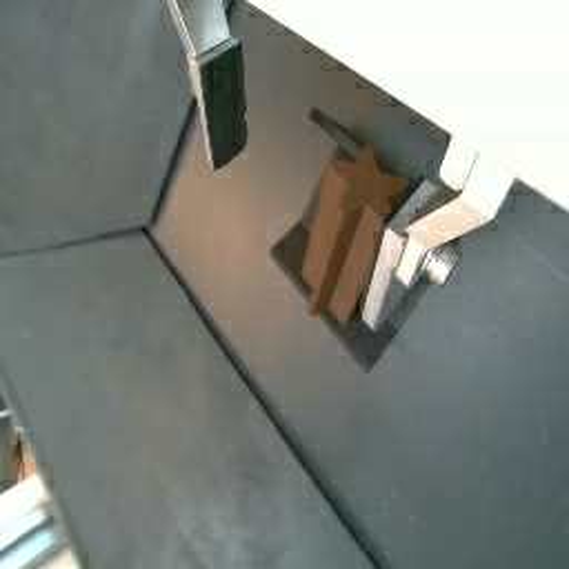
The surface at 32,410 or the surface at 547,358, farther from camera?
A. the surface at 547,358
B. the surface at 32,410
B.
The surface at 292,303 or the surface at 65,276, farther from camera?
A. the surface at 292,303
B. the surface at 65,276
B.
The surface at 374,438 or the surface at 416,258, farther from camera?
A. the surface at 374,438
B. the surface at 416,258
A.
How far from the camera would you say the surface at 456,478 is?
A. 18.0 cm
B. 29.2 cm
B.
What is the true 3D distance from the surface at 416,258 to the surface at 374,438?
A. 9.6 cm
B. 5.9 cm
C. 15.7 cm
D. 25.7 cm
D.
If I drew a straight line from the surface at 65,276 to the surface at 456,478, how long would it be?
A. 46.4 cm
B. 21.1 cm
C. 31.3 cm
D. 14.3 cm
A.
